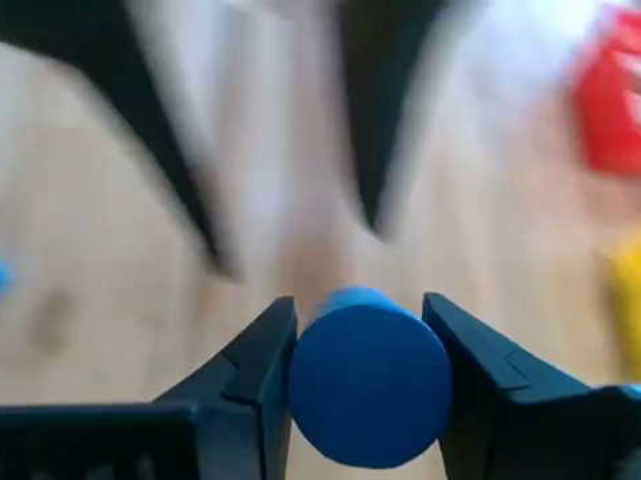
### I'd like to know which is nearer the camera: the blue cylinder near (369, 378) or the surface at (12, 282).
The blue cylinder near (369, 378)

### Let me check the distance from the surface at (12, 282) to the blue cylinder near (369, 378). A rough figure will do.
21 cm

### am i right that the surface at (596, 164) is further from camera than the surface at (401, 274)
Yes

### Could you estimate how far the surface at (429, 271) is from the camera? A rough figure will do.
27 cm

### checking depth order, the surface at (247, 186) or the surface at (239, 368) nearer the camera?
The surface at (239, 368)

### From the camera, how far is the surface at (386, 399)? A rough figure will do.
8 cm

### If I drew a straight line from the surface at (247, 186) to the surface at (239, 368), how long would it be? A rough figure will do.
20 cm

